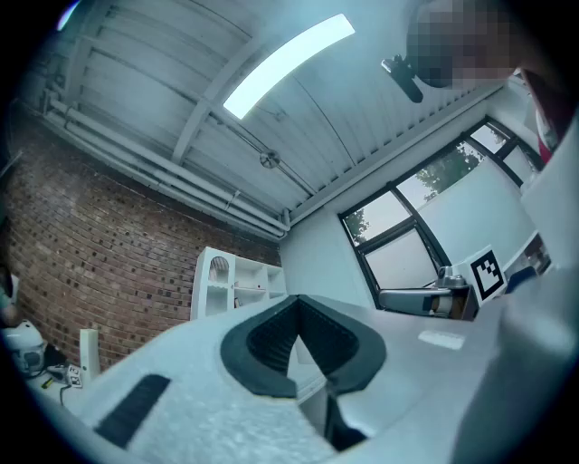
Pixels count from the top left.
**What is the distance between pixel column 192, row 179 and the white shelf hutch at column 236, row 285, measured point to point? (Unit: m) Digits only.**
1.17

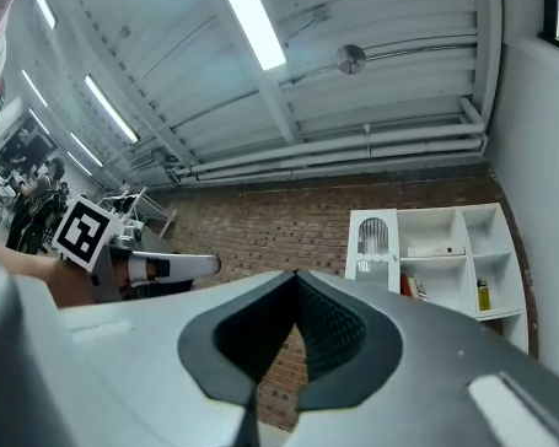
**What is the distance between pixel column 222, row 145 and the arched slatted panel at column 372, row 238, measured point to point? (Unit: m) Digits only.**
2.31

